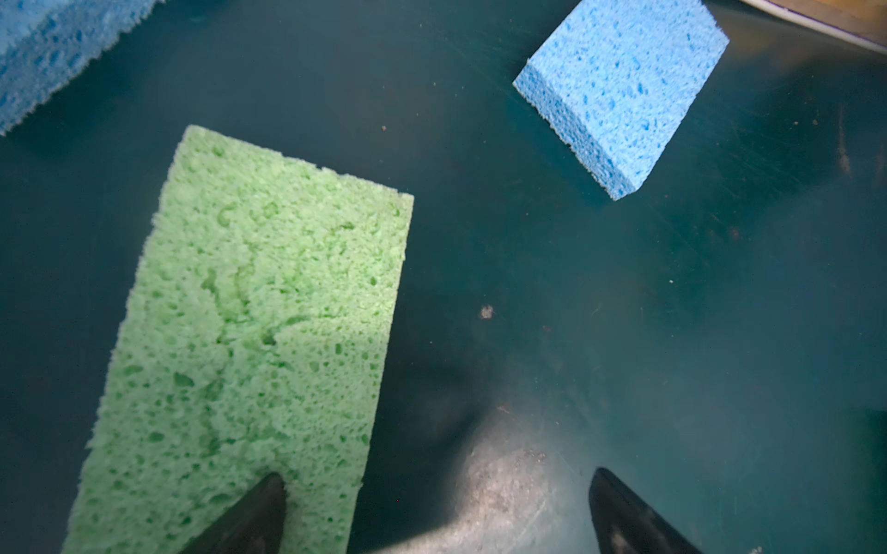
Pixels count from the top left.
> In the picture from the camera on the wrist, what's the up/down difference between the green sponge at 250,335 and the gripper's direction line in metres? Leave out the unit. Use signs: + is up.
0.041
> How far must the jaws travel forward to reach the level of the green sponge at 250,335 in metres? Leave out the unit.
0.013
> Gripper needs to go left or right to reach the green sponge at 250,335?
left
